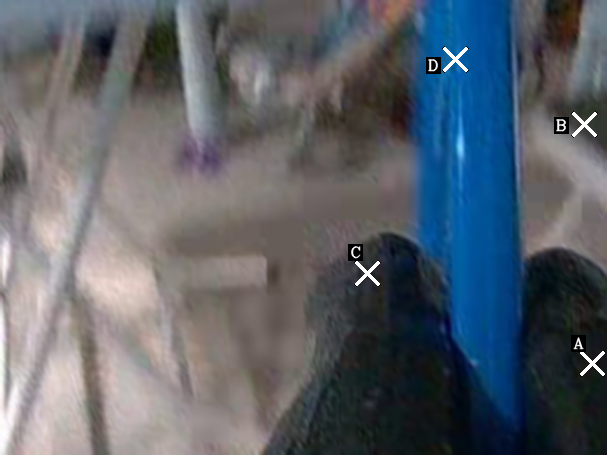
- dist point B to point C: 96 cm
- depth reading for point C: 9 cm
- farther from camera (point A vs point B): point B
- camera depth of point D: 9 cm
